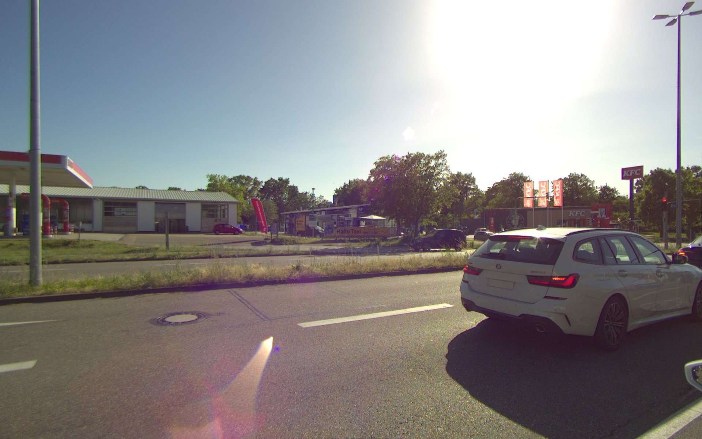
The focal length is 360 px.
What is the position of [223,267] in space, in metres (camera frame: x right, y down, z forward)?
(-3.15, 1.05, 8.73)

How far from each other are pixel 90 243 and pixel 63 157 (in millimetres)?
7588

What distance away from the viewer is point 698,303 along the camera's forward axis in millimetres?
5923

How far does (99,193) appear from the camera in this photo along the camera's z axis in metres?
46.9

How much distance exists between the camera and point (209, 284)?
7.98 m

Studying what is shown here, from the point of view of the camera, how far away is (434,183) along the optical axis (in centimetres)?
3471

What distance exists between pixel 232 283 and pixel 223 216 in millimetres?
50219

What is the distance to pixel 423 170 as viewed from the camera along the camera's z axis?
35.8 metres

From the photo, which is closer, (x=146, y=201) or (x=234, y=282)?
(x=234, y=282)

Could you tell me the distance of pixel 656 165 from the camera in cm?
5978

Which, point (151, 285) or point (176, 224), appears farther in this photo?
point (176, 224)

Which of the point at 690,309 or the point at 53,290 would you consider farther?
the point at 53,290

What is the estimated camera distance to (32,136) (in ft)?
22.9

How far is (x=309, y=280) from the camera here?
894cm

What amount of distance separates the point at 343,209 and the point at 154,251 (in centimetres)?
3191

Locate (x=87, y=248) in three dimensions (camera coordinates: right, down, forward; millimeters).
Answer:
(-15455, 1498, 20863)

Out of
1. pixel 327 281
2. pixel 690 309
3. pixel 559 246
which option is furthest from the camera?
pixel 327 281

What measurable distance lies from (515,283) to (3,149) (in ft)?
112

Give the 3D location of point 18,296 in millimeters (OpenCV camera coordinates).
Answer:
(-5921, 1262, 6348)

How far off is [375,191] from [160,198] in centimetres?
3366

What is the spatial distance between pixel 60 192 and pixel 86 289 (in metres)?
49.4

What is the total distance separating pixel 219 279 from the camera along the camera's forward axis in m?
8.30

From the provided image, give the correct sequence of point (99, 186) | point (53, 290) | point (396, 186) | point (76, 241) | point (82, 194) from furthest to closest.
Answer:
point (99, 186) > point (82, 194) > point (396, 186) > point (76, 241) > point (53, 290)
